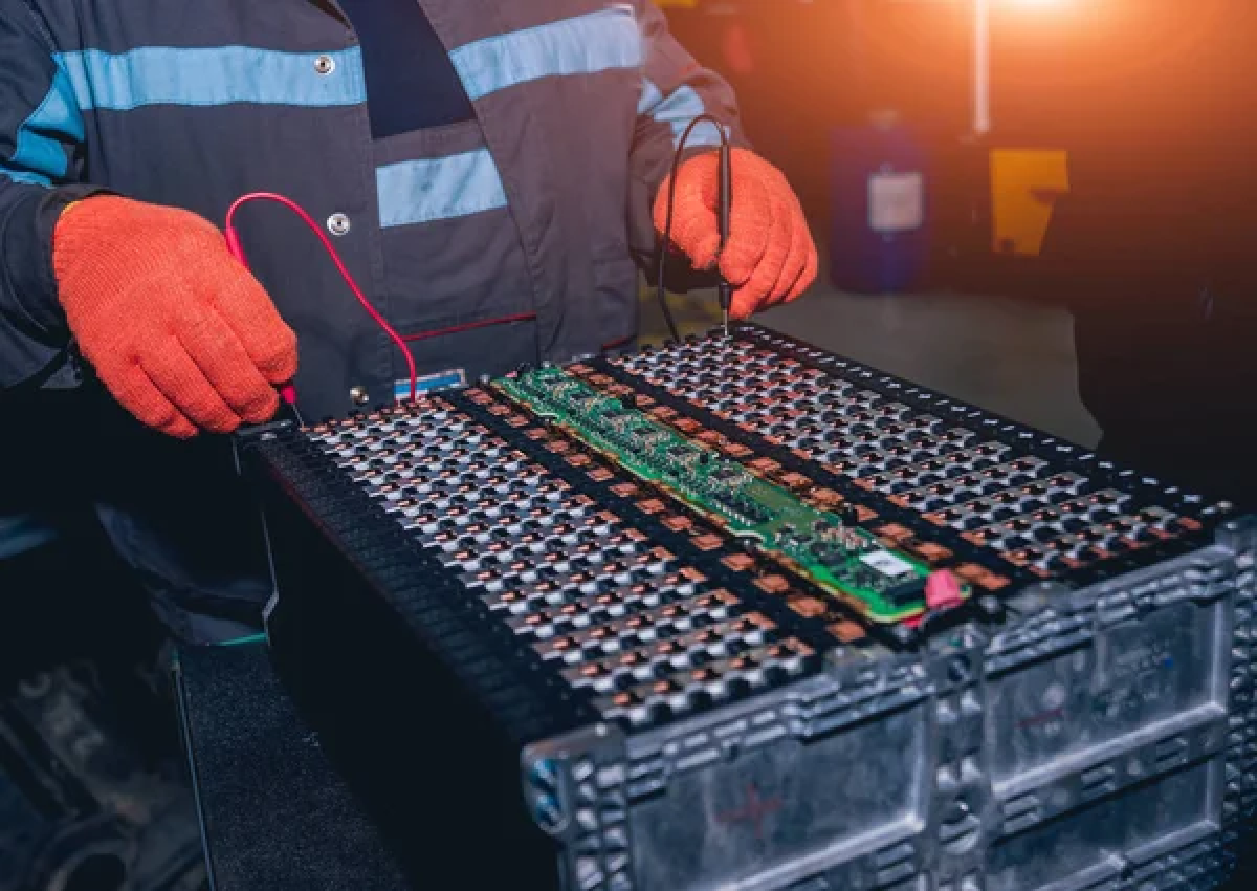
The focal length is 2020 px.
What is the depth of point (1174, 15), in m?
1.87
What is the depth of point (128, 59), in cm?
148.5
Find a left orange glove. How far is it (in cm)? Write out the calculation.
Pixel: (753, 229)
Edge pixels: (681, 166), (801, 292)
Span in the image = sqrt((801 - 681)^2 + (292 - 166)^2) = 174 px
Actual span ≈ 12.9 cm
Depth = focal length * actual span / span in the image = 2020 * 12.9 / 174 = 149.8 cm
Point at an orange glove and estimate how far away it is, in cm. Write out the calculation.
Pixel: (170, 317)
Edge pixels: (68, 208), (269, 418)
Span in the image = sqrt((269 - 68)^2 + (418 - 208)^2) = 291 px
Actual span ≈ 18.3 cm
Depth = focal length * actual span / span in the image = 2020 * 18.3 / 291 = 127.0 cm
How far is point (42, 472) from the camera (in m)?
1.64
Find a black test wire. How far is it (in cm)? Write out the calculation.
Pixel: (671, 208)
Edge pixels: (673, 338), (711, 116)
Span in the image = sqrt((711 - 673)^2 + (338 - 116)^2) = 225 px
Actual span ≈ 16.9 cm
Depth = focal length * actual span / span in the image = 2020 * 16.9 / 225 = 151.7 cm
